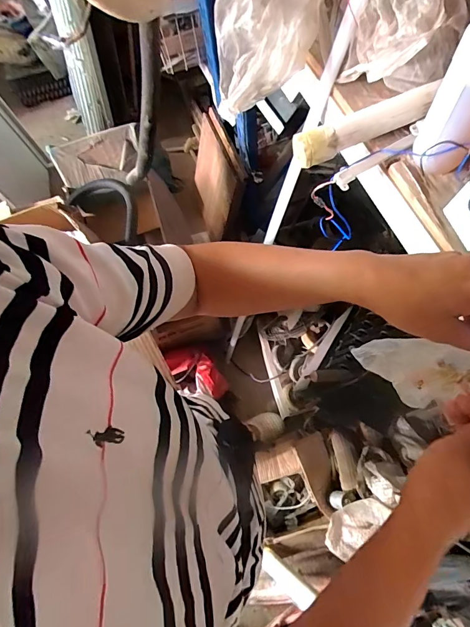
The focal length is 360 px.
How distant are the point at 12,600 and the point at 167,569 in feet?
0.332

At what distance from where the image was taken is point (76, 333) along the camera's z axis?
0.241 metres

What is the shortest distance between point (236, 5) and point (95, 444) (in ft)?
1.929

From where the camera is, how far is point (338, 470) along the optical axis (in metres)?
1.134

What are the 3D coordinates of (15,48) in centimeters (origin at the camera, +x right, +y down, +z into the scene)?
(-102.4, -126.0, 173.8)

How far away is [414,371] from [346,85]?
1.397 ft

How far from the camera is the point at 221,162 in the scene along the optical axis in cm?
138.4

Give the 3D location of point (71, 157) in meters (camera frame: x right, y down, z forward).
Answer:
(-0.439, -0.431, 1.012)

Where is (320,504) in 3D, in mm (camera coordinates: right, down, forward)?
(272, 581, 1131)

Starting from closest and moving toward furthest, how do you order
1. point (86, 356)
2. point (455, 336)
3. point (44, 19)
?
point (86, 356)
point (455, 336)
point (44, 19)

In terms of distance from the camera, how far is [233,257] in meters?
0.359

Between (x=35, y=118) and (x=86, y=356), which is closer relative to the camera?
(x=86, y=356)

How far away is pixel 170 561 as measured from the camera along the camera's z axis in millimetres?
259

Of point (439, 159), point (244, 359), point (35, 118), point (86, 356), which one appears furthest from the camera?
point (35, 118)

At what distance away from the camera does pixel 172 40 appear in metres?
1.195

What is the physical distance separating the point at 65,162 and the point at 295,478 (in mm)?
1218

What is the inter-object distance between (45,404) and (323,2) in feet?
1.856

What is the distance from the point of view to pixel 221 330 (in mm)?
1333

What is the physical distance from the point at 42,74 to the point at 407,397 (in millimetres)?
2195

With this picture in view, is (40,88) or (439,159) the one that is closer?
(439,159)

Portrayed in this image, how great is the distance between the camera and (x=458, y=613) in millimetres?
850

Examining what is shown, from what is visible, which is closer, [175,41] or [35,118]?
[175,41]

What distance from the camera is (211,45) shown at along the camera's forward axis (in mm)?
1121
